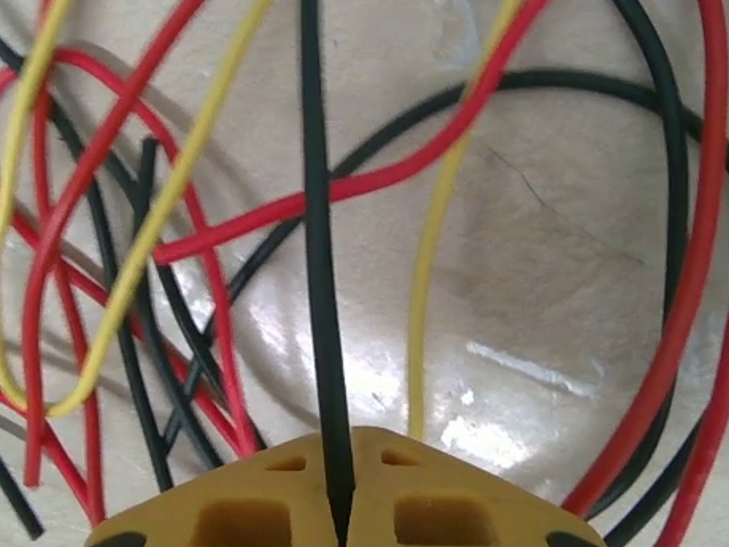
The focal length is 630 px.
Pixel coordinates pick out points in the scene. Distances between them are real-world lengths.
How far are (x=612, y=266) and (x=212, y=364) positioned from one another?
0.083 m

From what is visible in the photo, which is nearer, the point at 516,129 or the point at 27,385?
the point at 516,129

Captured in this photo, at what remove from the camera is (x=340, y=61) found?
114 mm

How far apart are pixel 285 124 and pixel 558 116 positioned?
0.050 m

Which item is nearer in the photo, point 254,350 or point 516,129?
point 516,129

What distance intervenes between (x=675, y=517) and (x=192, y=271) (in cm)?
10.1

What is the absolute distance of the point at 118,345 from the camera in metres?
0.140

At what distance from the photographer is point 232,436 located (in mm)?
138

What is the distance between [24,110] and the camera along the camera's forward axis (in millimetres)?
122

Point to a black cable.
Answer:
[320,255]

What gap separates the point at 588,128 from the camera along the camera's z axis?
110 mm

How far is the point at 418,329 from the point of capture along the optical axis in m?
0.126

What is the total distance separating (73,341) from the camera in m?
0.137

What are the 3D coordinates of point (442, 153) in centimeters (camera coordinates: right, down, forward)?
(1.4, -2.1, 10.9)

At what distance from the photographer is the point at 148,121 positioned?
0.121 meters

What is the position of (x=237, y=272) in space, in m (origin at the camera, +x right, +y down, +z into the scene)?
(-0.026, 0.000, 0.128)

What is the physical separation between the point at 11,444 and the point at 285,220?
3.73 inches

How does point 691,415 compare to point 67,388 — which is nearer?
point 691,415
